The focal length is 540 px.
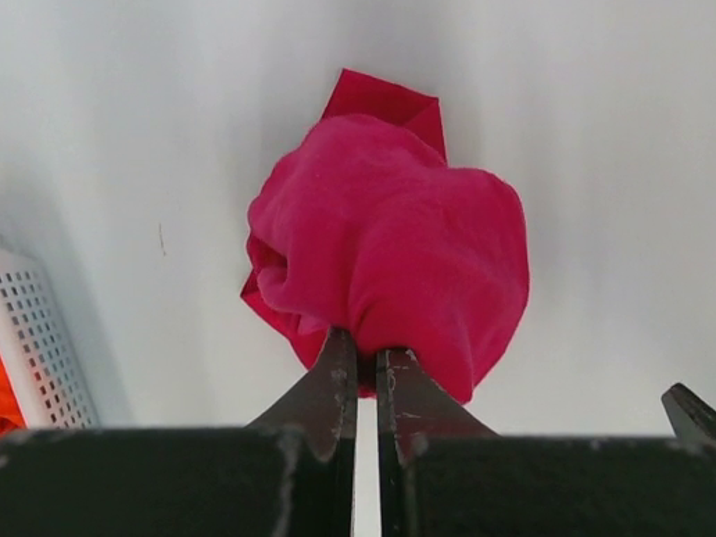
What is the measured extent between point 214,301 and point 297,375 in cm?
9.1

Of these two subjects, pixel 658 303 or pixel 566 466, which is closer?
pixel 566 466

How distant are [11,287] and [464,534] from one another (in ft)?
1.458

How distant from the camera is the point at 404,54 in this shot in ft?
1.357

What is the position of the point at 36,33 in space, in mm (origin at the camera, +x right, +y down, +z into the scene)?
(-256, -187, 437)

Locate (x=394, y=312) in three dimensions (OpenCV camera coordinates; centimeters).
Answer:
(1.0, 1.2, 14.9)

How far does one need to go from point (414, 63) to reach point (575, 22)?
4.90 inches

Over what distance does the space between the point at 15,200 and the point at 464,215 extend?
0.412 m

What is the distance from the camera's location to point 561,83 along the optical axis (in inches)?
15.98

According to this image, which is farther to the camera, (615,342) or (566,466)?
(615,342)

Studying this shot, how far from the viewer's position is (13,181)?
452 millimetres

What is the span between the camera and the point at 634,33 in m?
0.397

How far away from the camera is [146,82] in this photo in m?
0.433

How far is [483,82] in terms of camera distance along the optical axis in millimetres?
411

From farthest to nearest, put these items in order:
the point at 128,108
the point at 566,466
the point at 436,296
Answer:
the point at 128,108 > the point at 436,296 > the point at 566,466

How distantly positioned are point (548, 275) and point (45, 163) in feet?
1.369

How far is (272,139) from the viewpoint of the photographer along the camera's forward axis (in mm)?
430

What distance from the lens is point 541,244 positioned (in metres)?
0.421

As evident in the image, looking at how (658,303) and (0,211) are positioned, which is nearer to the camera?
(658,303)

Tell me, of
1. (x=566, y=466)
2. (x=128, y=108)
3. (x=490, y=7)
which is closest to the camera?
(x=566, y=466)

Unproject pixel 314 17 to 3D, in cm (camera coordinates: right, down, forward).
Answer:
(-3.3, -19.4, 41.7)

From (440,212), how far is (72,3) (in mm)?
399

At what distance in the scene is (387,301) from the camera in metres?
0.152
